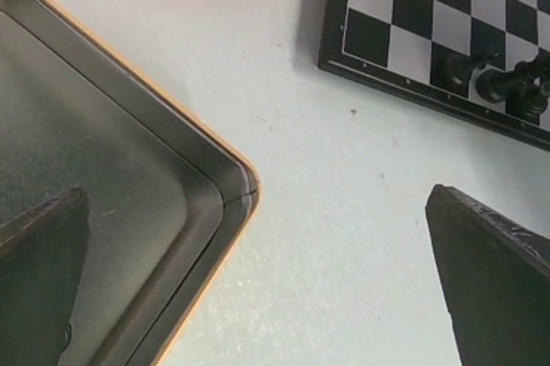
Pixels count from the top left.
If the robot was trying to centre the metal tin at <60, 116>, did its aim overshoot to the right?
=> Yes
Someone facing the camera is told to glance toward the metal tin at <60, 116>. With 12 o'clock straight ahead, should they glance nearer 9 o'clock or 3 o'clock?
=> 3 o'clock
